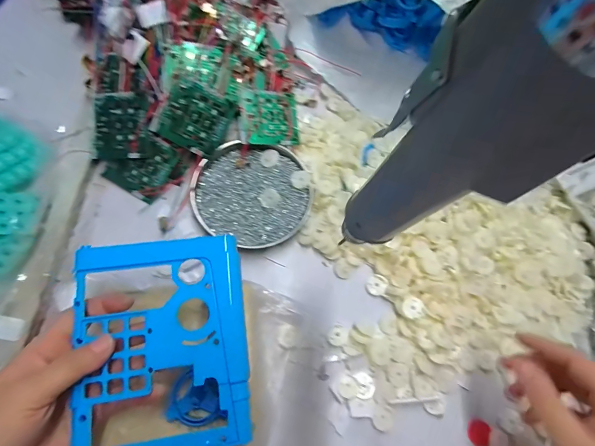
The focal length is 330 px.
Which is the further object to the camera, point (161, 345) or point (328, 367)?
point (328, 367)

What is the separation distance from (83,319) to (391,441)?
30.0 cm

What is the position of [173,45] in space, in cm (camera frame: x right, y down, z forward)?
(-13.6, -19.4, 36.2)

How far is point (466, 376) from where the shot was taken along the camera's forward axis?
353 millimetres

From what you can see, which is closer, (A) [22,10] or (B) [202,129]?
(B) [202,129]

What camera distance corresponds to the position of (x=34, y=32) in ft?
1.45

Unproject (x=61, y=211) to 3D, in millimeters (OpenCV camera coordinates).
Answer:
(-261, -12, 368)

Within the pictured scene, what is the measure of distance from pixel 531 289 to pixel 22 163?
0.59 metres

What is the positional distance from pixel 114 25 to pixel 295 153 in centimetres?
24.3

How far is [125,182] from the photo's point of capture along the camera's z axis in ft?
1.28

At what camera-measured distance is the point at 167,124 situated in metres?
0.38

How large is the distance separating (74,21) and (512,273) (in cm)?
66.1

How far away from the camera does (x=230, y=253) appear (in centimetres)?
29.0

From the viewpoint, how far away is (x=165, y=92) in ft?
1.21

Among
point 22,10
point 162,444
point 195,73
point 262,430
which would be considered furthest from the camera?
point 22,10

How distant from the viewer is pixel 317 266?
15.31 inches

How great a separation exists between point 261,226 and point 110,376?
0.21 meters

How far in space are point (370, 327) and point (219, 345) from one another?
0.582ft

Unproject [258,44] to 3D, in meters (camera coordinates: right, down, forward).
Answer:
(-0.050, -0.224, 0.418)

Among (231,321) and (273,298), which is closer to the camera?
(231,321)

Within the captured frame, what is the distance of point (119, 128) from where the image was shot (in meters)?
0.38

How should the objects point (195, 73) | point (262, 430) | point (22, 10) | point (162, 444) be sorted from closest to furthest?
1. point (162, 444)
2. point (262, 430)
3. point (195, 73)
4. point (22, 10)

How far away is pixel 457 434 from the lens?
337 mm
